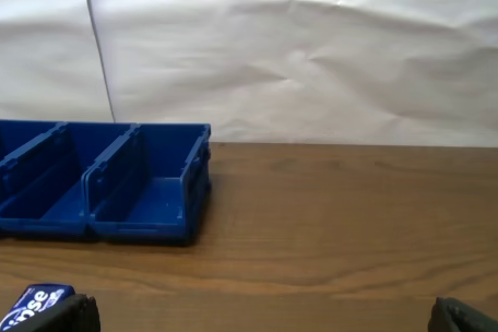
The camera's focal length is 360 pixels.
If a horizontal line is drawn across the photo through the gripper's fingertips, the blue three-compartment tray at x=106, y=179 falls above it.
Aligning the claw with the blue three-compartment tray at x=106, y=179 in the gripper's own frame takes 176 mm left and 96 mm down.
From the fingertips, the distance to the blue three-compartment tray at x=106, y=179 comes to 328 mm.
